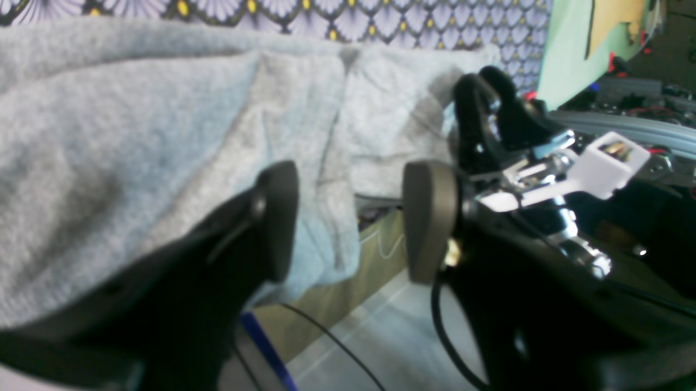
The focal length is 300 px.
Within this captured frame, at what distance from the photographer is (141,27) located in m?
0.14

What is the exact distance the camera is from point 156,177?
0.15m

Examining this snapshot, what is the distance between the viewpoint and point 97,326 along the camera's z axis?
0.158 ft

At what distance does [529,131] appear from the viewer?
0.26 m

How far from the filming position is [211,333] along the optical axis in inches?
2.94

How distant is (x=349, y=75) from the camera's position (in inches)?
8.30

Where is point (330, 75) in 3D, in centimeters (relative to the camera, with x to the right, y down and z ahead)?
(-1.5, -8.1, 19.5)

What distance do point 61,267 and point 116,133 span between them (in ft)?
0.22

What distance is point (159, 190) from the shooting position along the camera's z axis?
0.15 m

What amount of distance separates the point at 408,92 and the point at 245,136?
0.449ft

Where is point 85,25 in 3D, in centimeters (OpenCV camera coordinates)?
(-11.6, -7.5, 12.6)

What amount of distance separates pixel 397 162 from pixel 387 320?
52.65 inches

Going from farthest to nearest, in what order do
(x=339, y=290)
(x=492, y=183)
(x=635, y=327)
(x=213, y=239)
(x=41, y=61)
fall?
1. (x=339, y=290)
2. (x=492, y=183)
3. (x=41, y=61)
4. (x=213, y=239)
5. (x=635, y=327)

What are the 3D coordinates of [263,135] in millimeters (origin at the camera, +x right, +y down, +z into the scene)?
(-54, -38, 177)

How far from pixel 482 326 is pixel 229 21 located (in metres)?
0.19

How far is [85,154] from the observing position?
12.7 centimetres

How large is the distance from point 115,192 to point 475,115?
25.1 centimetres

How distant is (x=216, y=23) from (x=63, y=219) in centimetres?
12.4

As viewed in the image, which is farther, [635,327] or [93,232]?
[93,232]

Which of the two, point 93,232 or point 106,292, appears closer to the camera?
point 106,292

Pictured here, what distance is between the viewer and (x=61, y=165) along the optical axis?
4.88 inches

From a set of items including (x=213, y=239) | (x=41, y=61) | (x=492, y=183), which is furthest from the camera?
(x=492, y=183)

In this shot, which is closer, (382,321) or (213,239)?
(213,239)
